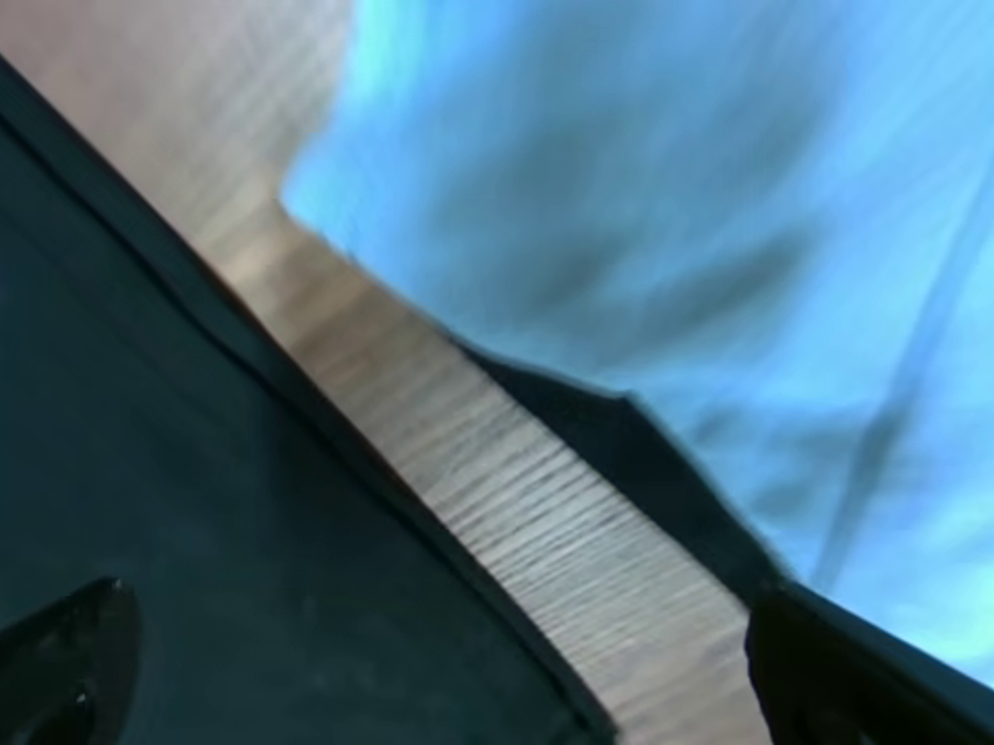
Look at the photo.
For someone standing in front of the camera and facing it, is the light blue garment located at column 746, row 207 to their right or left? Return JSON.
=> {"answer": "left"}
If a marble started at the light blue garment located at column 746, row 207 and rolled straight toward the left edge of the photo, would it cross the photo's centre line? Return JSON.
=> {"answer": "yes"}
